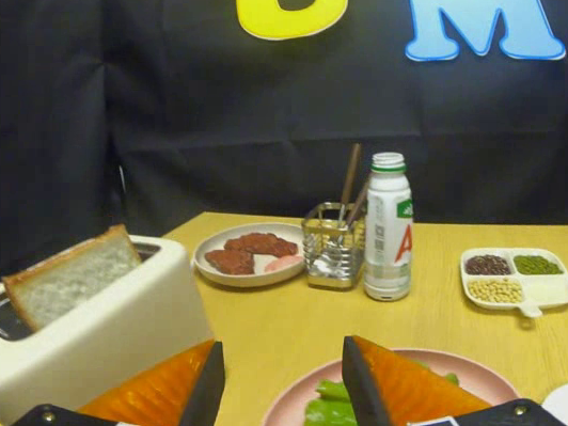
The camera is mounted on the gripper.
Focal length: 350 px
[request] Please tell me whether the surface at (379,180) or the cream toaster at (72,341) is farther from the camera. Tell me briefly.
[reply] The surface at (379,180), it's more distant.
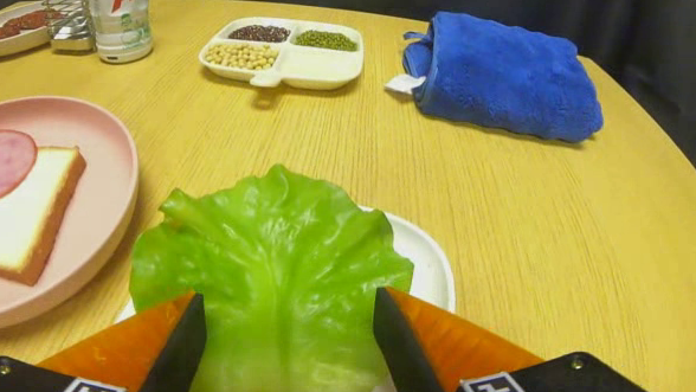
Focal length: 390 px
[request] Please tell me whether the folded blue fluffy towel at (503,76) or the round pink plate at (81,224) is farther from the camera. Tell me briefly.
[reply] The folded blue fluffy towel, it's more distant.
